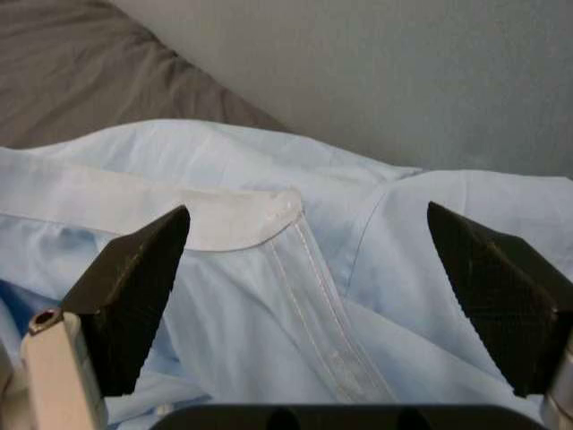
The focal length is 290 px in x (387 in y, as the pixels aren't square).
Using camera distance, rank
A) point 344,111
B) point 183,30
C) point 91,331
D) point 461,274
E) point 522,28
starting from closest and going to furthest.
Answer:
1. point 91,331
2. point 461,274
3. point 522,28
4. point 344,111
5. point 183,30

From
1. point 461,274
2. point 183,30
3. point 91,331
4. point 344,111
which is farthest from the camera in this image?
point 183,30

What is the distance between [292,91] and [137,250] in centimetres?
36.1

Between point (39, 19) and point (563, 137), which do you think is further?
point (39, 19)

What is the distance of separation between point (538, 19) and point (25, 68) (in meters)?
0.77

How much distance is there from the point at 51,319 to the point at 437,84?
1.035ft

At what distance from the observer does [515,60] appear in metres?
0.23

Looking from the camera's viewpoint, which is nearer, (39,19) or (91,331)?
(91,331)

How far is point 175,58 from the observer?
586 mm

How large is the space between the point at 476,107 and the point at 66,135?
0.53 meters

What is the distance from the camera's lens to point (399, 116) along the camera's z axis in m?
0.32

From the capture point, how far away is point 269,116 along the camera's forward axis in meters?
0.46

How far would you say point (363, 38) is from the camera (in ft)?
1.02

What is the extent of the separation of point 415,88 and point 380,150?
0.07 metres

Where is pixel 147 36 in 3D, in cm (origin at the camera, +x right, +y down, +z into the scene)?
(-31.0, -30.7, 65.1)

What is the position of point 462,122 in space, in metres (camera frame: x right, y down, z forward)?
(0.173, -0.068, 0.277)

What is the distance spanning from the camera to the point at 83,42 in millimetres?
622

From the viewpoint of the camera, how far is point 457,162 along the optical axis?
29.7 cm

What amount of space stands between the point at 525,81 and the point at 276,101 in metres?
0.30

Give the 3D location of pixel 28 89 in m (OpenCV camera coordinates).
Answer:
(-0.455, -0.169, 0.507)

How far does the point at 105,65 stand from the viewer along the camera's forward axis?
0.56 meters

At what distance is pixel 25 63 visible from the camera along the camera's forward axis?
564 mm

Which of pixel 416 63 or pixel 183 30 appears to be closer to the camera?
pixel 416 63
